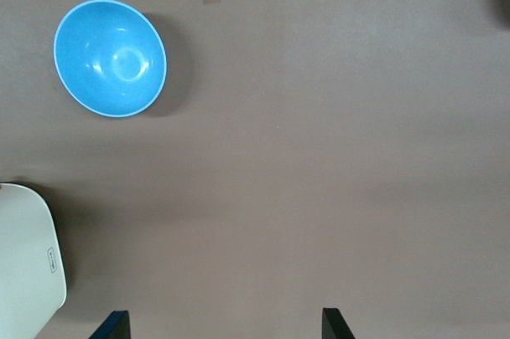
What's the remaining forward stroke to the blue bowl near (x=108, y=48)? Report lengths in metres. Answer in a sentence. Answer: In the gripper's forward direction, the gap from the tips to the blue bowl near (x=108, y=48) measures 0.289 m.
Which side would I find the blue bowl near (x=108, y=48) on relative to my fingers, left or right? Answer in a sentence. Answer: Relative to my fingers, the blue bowl near (x=108, y=48) is on my left.
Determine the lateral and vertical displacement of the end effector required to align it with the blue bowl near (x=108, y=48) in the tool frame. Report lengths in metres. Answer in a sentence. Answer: The in-plane displacement from the gripper axis to the blue bowl near (x=108, y=48) amounts to 0.178 m to the left and 0.231 m up.
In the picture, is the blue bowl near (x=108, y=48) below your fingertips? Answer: No.
